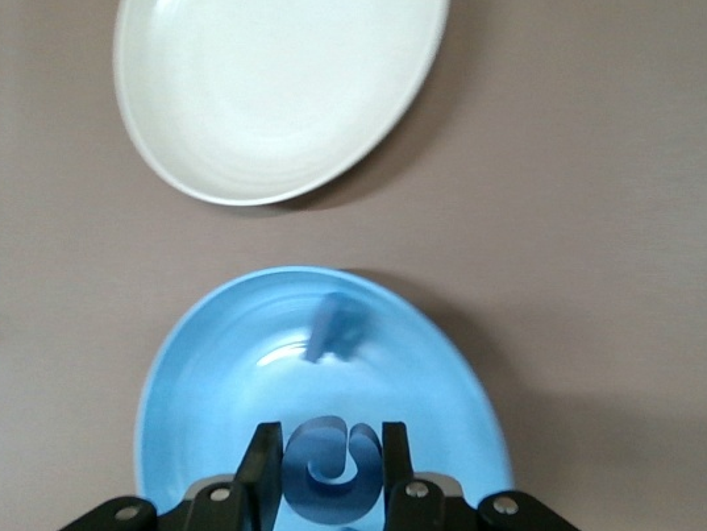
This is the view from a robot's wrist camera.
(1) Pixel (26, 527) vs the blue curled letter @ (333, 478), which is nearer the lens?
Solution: blue curled letter @ (333, 478)
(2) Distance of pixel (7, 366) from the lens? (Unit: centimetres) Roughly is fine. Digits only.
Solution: 38
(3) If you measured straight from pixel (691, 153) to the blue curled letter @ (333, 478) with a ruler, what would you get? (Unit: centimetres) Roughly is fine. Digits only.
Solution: 19
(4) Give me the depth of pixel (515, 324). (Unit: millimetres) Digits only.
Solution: 234
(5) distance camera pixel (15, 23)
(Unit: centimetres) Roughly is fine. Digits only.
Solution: 40
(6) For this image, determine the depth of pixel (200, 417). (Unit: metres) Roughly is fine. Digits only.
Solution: 0.29
